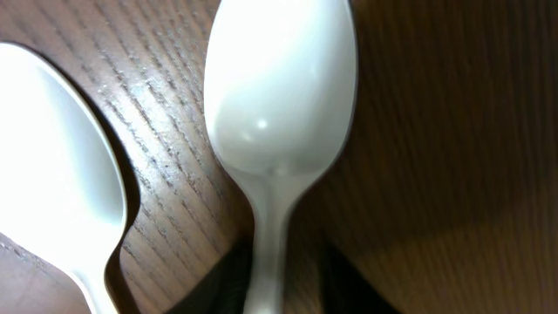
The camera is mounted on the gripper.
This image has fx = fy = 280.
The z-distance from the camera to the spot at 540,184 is 0.09 m.
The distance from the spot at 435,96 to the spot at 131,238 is 0.10 m.
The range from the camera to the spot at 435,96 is 0.08 m.
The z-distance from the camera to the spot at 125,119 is 0.07 m.
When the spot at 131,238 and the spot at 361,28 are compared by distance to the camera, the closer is the spot at 361,28.
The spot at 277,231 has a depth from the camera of 0.09 m.
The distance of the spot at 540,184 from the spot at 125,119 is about 0.13 m.
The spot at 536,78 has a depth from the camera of 0.08 m.
